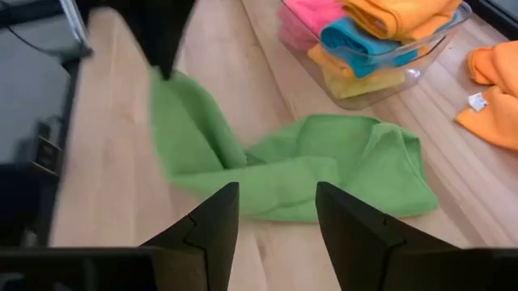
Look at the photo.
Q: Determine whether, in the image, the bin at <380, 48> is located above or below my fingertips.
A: Above.
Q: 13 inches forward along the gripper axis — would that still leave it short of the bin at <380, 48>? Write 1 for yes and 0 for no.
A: 0
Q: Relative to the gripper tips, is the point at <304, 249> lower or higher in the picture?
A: Lower.
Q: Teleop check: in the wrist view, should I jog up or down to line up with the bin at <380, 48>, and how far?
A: Up: 2.2 inches.
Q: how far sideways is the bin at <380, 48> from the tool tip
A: Right: 5.1 inches.
